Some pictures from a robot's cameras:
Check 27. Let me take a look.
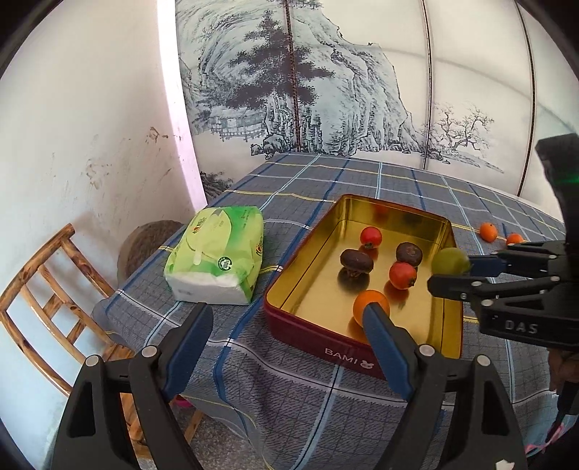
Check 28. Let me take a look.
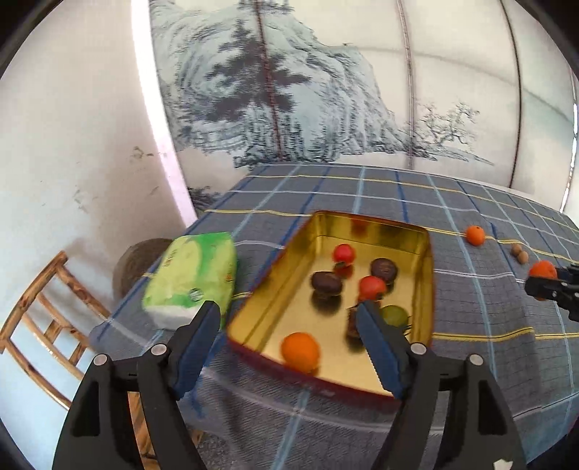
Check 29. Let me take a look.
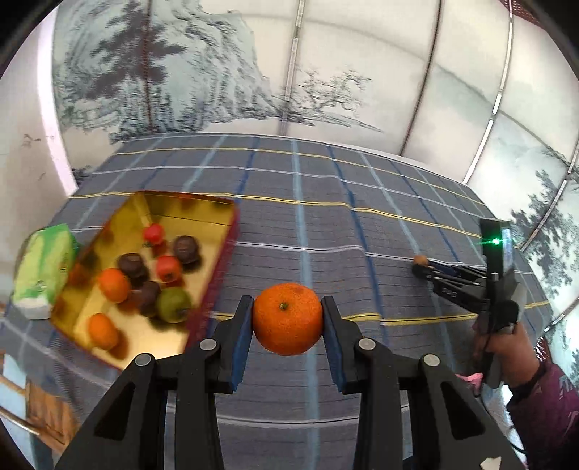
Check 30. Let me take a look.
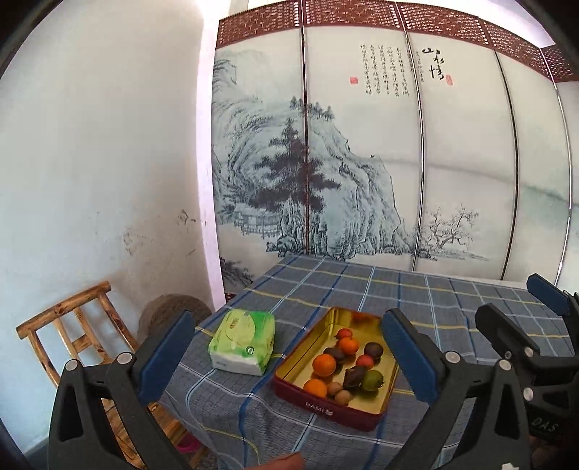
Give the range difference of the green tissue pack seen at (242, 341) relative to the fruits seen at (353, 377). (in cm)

5.7

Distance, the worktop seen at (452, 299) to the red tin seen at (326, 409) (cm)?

54.4

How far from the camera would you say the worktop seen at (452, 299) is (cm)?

53.9

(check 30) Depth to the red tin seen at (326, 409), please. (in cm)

24.9

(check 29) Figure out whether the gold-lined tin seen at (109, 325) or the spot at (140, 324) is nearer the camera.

gold-lined tin seen at (109, 325)

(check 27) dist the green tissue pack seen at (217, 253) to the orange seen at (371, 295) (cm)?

16.3

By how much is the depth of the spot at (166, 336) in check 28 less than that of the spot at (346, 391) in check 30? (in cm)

4.8

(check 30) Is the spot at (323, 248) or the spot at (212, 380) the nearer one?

spot at (212, 380)

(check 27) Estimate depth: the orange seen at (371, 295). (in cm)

19.7

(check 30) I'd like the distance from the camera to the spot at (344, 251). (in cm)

97.3

